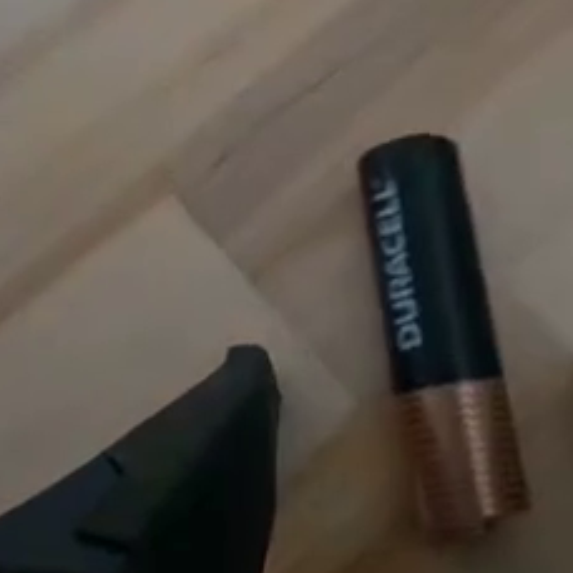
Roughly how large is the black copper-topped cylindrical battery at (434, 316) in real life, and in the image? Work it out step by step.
True span ≈ 5.0 cm
Edges: (399, 138), (478, 530)
Span in the image = √((478 - 399)² + (530 - 138)²) = 400 px
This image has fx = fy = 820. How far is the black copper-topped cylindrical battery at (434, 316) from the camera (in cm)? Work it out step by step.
Depth = focal length × true span / span in the image = 820 × 5.0 / 400 = 10.2 cm
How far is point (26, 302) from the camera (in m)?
0.111
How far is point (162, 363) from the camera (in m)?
0.109
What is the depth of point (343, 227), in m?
0.113
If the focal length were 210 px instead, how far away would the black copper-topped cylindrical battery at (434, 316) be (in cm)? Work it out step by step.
Depth = focal length × true span / span in the image = 210 × 5.0 / 400 = 2.6 cm
